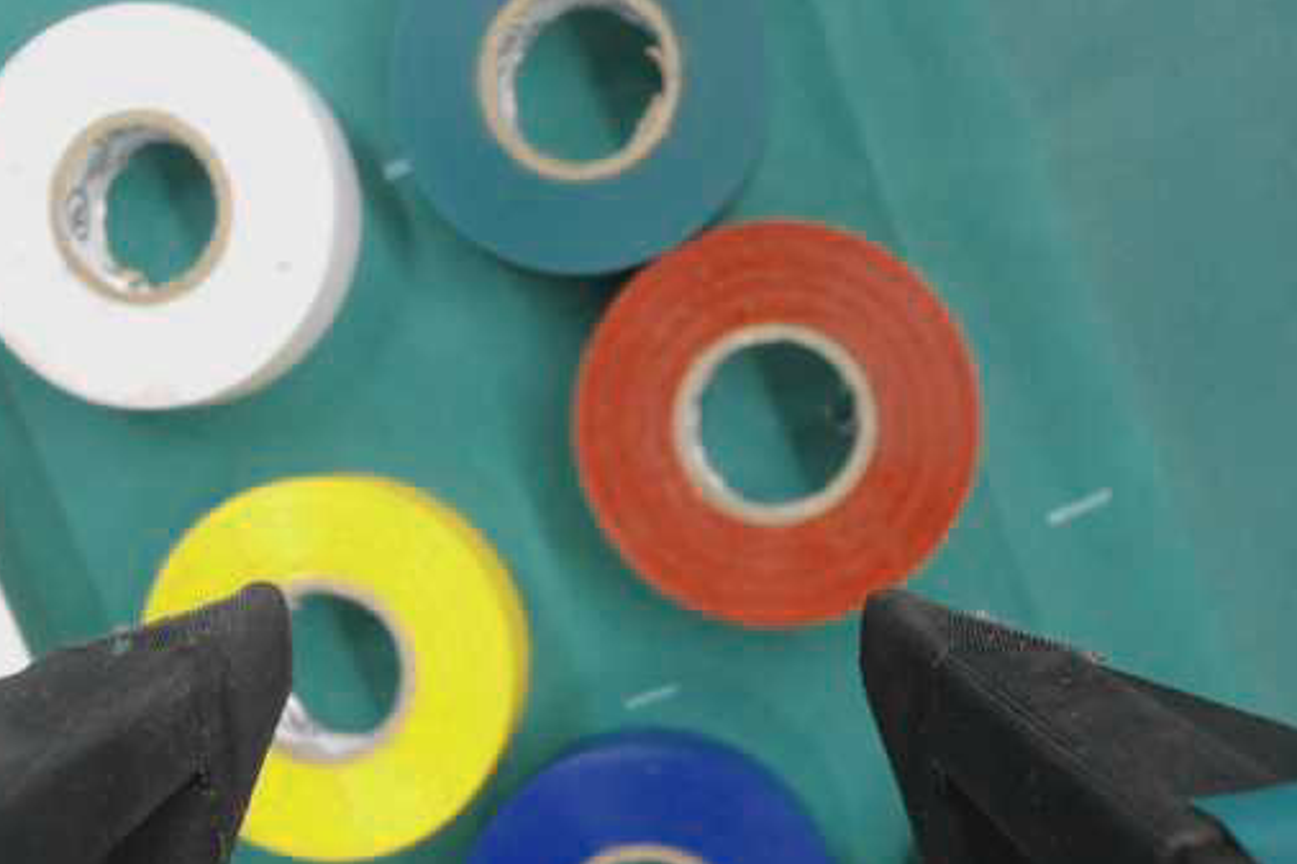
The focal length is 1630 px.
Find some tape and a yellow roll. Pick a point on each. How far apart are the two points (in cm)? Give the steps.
Tape: pixel (121, 80), depth ~ 31.4 cm
Yellow roll: pixel (383, 544), depth ~ 31.5 cm
Gap across the image ~ 10.3 cm
Depth gap = 31.5 - 31.4 = 0.1 cm
Total distance = sqrt(gap across the image**2 + depth gap**2) = sqrt(10.3**2 + 0.1**2) = 10.3 cm
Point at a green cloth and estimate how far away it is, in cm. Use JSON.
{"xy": [1129, 157], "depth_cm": 30.9}
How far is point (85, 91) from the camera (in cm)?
31.5
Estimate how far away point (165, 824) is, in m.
0.141
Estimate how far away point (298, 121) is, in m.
0.310
